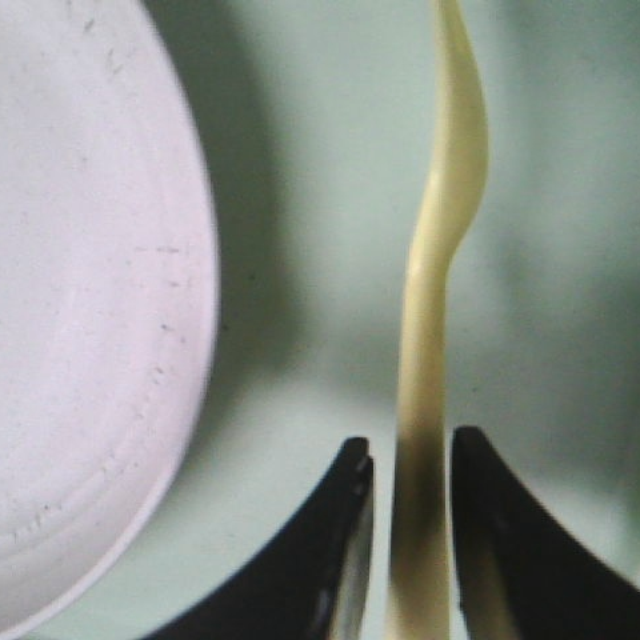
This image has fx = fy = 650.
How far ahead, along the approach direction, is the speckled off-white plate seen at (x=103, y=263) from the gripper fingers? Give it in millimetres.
roughly 51 millimetres
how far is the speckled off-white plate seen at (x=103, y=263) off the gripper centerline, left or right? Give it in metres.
0.076 metres to the left
